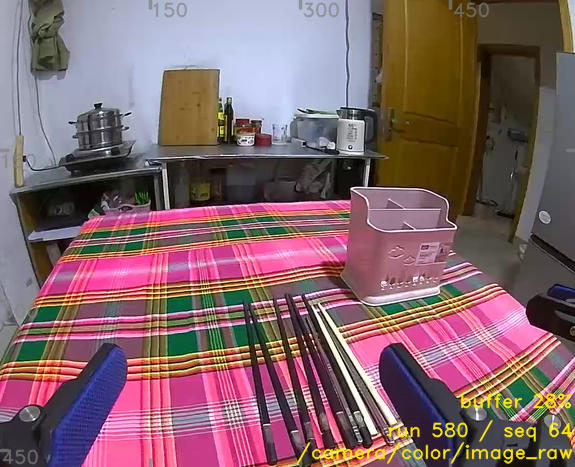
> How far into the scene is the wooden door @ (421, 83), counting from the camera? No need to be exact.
5 ft.
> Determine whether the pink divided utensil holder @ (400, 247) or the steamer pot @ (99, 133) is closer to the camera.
The pink divided utensil holder.
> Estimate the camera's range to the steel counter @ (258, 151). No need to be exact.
5 ft.
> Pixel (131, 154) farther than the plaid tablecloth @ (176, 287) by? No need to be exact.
3 ft.
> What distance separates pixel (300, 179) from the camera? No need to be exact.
6 ft.
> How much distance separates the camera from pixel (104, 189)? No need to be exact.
4 ft.
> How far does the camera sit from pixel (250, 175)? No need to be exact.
6 ft.
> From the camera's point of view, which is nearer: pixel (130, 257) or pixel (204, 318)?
Pixel (204, 318).
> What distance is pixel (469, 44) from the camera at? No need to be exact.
5 ft.
